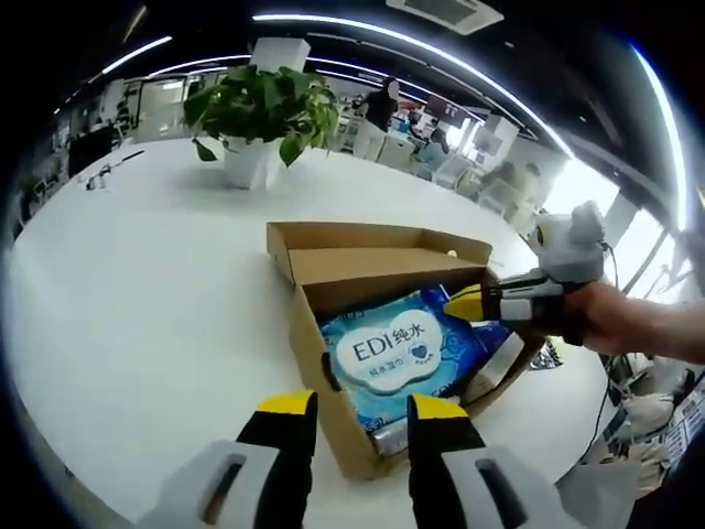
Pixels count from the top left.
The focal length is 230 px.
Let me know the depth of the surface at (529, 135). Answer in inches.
about 134.7in
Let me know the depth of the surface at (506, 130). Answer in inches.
about 144.0in
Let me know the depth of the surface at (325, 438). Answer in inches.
about 7.0in
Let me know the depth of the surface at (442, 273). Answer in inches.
about 11.0in
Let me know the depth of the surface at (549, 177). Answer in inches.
about 126.2in
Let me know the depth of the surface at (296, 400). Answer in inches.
about 3.3in
